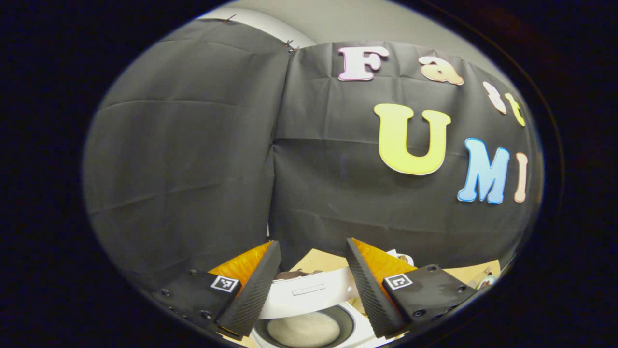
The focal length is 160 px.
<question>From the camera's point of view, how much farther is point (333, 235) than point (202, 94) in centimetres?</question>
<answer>The camera's distance to point (333, 235) is greater than its distance to point (202, 94) by 28.2 centimeters.</answer>
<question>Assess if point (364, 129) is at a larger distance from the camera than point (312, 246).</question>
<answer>No</answer>
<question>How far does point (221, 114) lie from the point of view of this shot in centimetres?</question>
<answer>Point (221, 114) has a depth from the camera of 54.3 centimeters.</answer>
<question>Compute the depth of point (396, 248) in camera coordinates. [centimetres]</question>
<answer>The distance from the camera to point (396, 248) is 58.9 centimeters.</answer>
